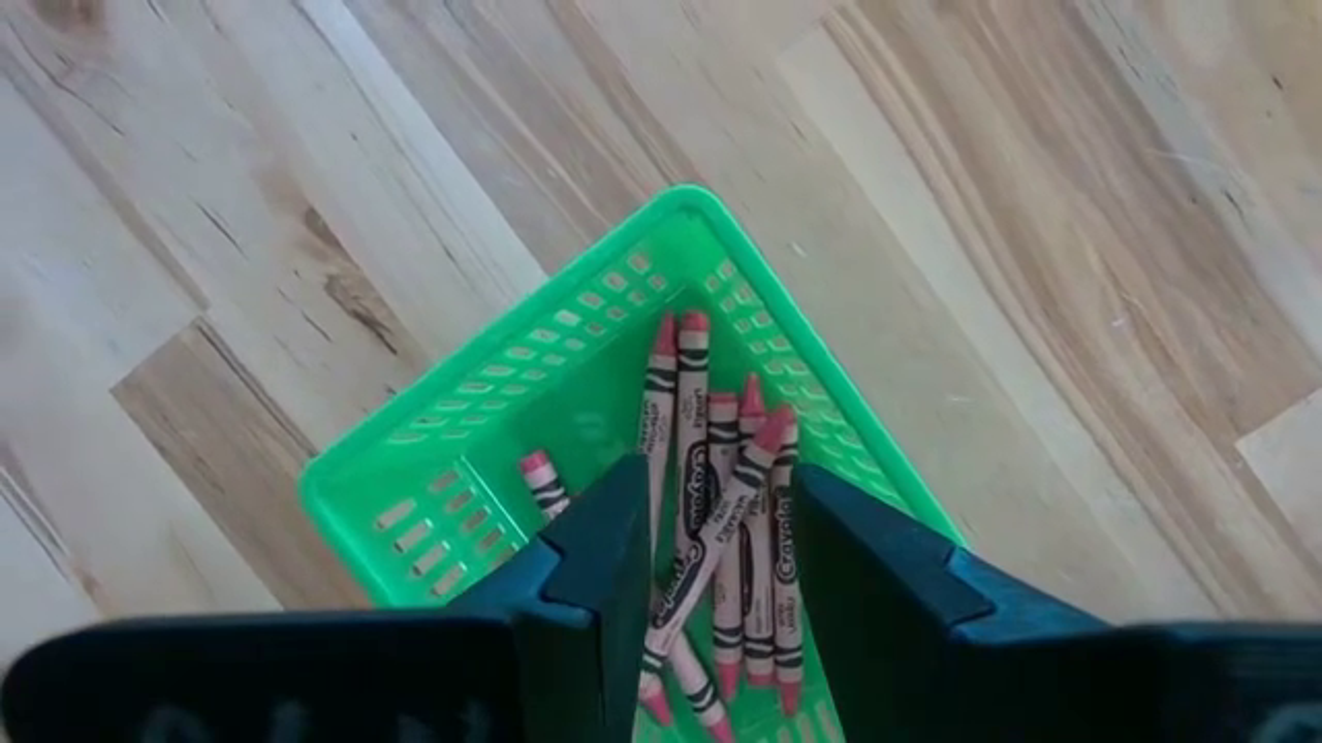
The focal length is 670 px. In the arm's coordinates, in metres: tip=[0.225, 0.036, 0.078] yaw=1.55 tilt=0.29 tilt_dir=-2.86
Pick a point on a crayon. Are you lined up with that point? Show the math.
Crayon: pixel (724, 403)
Where the gripper would land: (738, 415)
Offset right in the picture ≈ -0.004 m
Offset up in the picture ≈ 0.003 m
Picture right, in the arm's axes = (cos(yaw), sin(yaw)) = (cos(1.55), sin(1.55)) = (0.021, 1.000)
Picture up, in the arm's axes = (-sin(yaw), cos(yaw)) = (-1.000, 0.021)
Move = offset right × picture right + offset up × picture up = -0.004 × (0.021, 1.000) + 0.003 × (-1.000, 0.021) = (-0.003, -0.004) m
Target = tip + move = (0.225, 0.036) + (-0.003, -0.004) = (0.222, 0.032) m
Length of the move = √((-0.003)² + (-0.004)²) = 0.005 m
Lined up (within 0.02 m)? 0.005 < 0.02, so yes
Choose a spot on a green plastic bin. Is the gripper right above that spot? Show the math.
Green plastic bin: pixel (420, 504)
Where the gripper would land: (738, 415)
Offset right in the picture ≈ -0.083 m
Offset up in the picture ≈ -0.022 m
Picture right, in the arm's axes = (cos(yaw), sin(yaw)) = (cos(1.55), sin(1.55)) = (0.021, 1.000)
Picture up, in the arm's axes = (-sin(yaw), cos(yaw)) = (-1.000, 0.021)
Move = offset right × picture right + offset up × picture up = -0.083 × (0.021, 1.000) + (-0.022) × (-1.000, 0.021) = (0.020, -0.083) m
Target = tip + move = (0.225, 0.036) + (0.020, -0.083) = (0.245, -0.047) m
Length of the move = √(0.020² + (-0.083)²) = 0.085 m
Lined up (within 0.02 m)? 0.085 ≥ 0.02, so no
